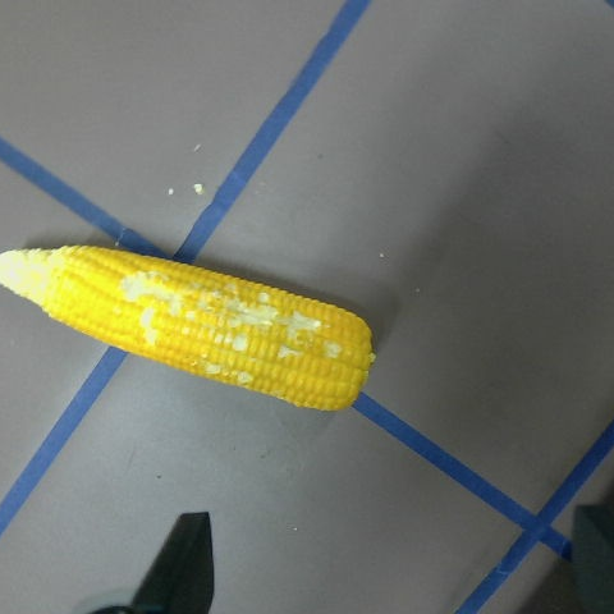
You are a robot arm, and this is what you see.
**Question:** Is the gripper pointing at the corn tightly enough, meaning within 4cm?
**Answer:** no

